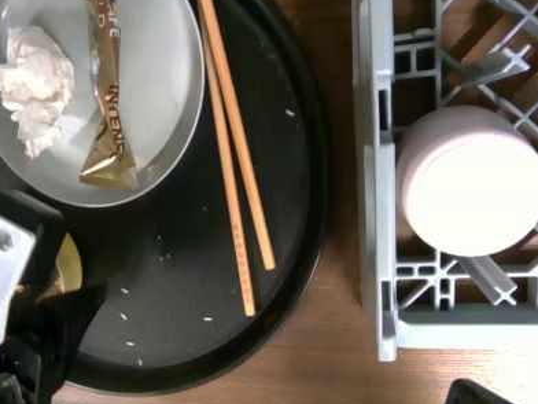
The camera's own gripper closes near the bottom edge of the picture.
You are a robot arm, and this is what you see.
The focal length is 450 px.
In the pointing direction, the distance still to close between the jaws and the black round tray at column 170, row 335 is 23.1 cm.
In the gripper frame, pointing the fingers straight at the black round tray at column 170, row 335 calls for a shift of 4.8 cm left and 15.7 cm down.
